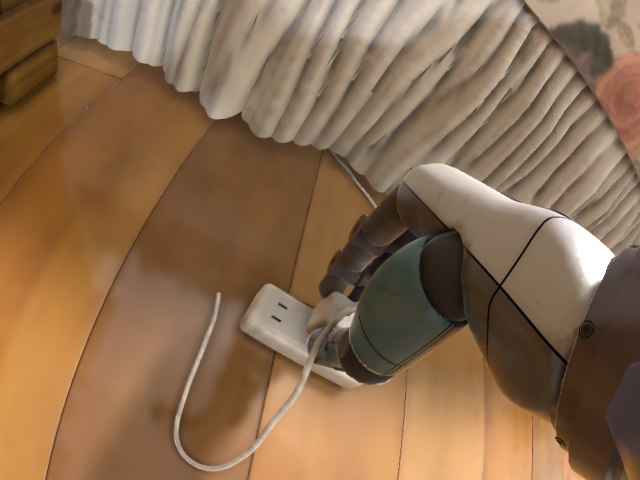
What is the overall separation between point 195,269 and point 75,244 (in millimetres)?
106

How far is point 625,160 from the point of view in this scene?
0.961 feet

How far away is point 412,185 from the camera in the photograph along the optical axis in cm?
13.5

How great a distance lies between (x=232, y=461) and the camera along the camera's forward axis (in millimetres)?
145

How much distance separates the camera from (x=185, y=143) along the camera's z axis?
0.300 meters

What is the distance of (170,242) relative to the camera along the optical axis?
0.794 feet

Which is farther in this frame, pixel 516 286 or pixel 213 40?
pixel 213 40

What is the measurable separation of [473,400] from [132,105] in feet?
1.739

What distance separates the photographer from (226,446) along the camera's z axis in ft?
0.602

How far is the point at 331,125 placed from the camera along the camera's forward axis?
0.329 metres

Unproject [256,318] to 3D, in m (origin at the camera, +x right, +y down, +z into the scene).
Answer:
(-0.046, 0.057, 0.218)

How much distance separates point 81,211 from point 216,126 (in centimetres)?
18.2

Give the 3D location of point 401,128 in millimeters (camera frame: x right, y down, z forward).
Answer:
(96, -132, 345)

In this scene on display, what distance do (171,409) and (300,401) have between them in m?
0.101

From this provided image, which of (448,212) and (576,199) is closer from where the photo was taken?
(448,212)

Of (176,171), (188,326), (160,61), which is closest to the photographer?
(188,326)

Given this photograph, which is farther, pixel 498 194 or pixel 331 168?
pixel 331 168

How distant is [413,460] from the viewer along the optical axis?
0.240 m

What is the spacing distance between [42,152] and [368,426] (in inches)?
15.85

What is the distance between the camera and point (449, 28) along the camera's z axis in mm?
228

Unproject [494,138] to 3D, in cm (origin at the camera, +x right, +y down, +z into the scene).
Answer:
(20.5, -11.9, 31.4)

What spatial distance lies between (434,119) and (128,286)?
0.337 meters

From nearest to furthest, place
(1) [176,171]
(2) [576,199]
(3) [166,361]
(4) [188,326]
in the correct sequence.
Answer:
1. (3) [166,361]
2. (4) [188,326]
3. (1) [176,171]
4. (2) [576,199]
